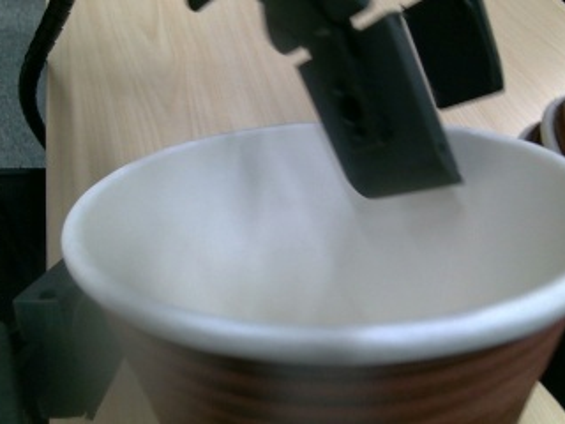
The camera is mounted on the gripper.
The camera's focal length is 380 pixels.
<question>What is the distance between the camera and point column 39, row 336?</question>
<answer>2.4 inches</answer>
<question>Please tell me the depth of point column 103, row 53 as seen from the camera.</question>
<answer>10.5 inches</answer>
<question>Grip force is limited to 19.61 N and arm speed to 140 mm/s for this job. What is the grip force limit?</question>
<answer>The grip force limit is 19.61 N.</answer>
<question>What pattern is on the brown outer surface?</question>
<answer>Horizontal ridges or stripes</answer>
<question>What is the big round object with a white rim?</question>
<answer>A paper cup</answer>
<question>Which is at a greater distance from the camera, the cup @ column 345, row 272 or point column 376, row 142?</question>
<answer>The cup @ column 345, row 272</answer>
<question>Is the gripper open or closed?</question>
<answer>Open</answer>
